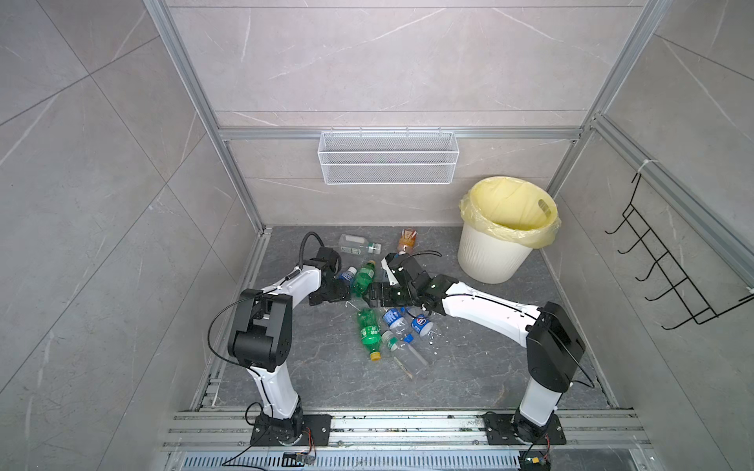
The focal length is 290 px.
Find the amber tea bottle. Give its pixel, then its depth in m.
(407, 236), 1.122 m
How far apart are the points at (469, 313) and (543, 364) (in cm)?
15.0
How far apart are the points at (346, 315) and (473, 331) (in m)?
0.42
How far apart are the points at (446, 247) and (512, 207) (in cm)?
28.8
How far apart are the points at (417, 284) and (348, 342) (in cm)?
37.8
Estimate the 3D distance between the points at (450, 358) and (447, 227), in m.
0.56
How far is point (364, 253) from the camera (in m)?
1.12
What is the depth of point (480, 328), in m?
0.94
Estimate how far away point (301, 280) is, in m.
0.62
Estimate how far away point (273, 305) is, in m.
0.51
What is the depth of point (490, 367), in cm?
85.8
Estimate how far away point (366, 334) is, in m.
0.86
